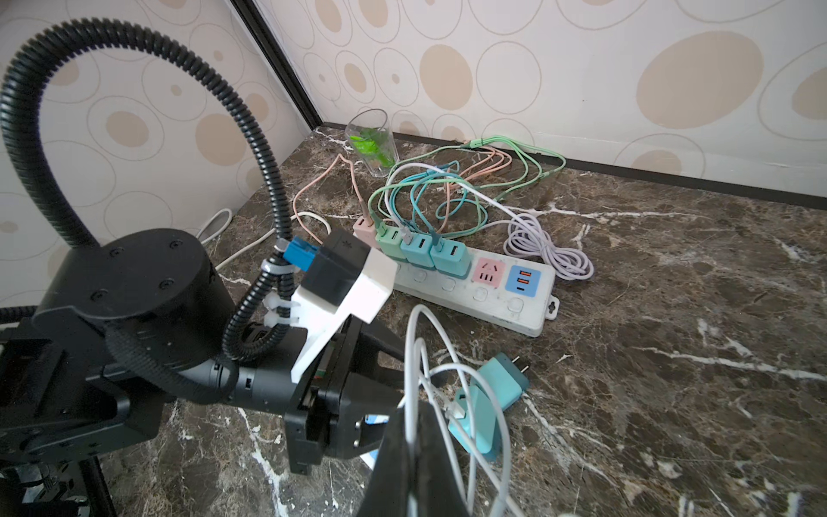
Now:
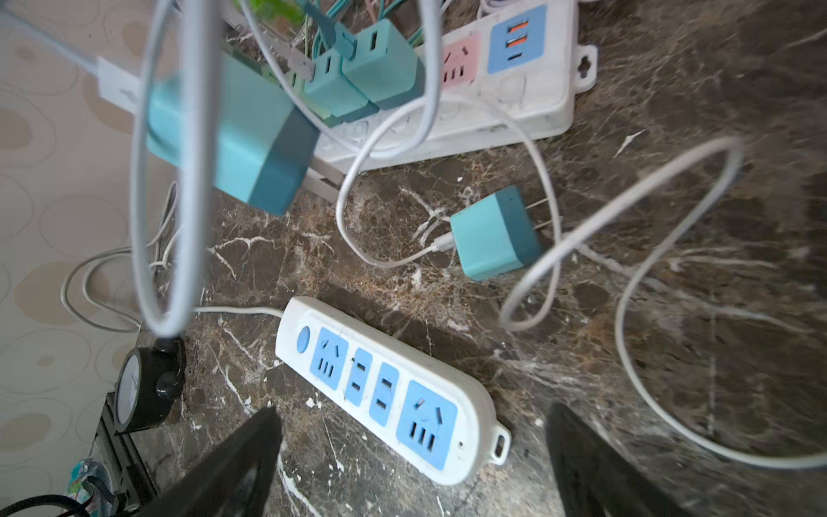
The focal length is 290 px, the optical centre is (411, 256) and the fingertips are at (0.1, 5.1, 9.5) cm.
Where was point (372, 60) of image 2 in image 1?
[451, 260]
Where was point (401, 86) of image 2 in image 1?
[457, 272]
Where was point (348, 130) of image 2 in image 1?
[411, 269]
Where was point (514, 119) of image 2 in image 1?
[513, 322]
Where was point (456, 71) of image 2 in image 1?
[488, 276]
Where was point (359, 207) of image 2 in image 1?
[398, 316]
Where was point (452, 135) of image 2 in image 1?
[478, 310]
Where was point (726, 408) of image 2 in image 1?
out of view
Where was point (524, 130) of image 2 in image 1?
[516, 327]
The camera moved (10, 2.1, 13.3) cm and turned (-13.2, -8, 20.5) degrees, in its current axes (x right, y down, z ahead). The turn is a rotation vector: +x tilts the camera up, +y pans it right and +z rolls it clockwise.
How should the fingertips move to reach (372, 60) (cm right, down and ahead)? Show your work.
In image 1: (451, 260)
Lens distortion: small, but non-square pixels can throw off triangulation
Depth by eye ≈ 18.2 cm
Right of the camera ≈ -2.5 cm
Down from the camera ≈ -11.5 cm
From the fingertips = (right, down, depth) - fingertips = (-2.5, -11.5, 18.2) - (0.1, 5.1, 9.5) = (-2.6, -16.6, 8.7) cm
Between the fingers? no
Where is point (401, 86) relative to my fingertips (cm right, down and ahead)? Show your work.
In image 1: (457, 272)
Lens distortion: small, but non-square pixels can throw off triangulation
Depth by eye ≈ 20.0 cm
Right of the camera ≈ -0.7 cm
Down from the camera ≈ -11.0 cm
From the fingertips = (right, down, depth) - fingertips = (-0.7, -11.0, 20.0) - (0.1, 5.1, 9.5) = (-0.8, -16.1, 10.5) cm
Between the fingers? no
